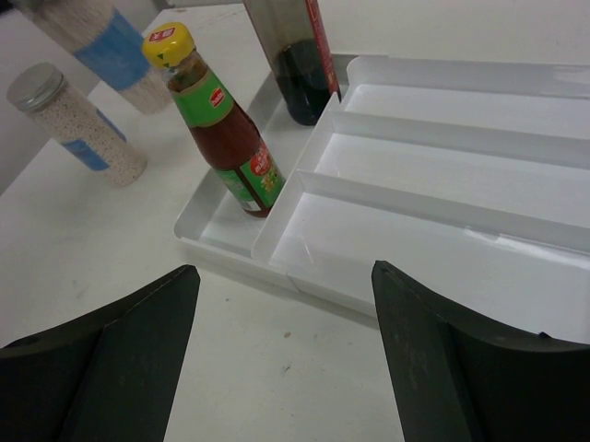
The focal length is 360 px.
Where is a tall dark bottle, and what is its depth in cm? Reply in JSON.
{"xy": [288, 25], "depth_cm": 32.0}
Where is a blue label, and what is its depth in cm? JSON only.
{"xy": [113, 55], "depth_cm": 31.6}
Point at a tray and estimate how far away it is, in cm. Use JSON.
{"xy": [445, 170], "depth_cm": 33.8}
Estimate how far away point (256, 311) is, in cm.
32.6
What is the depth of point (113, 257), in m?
0.413
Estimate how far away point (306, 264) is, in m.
0.331
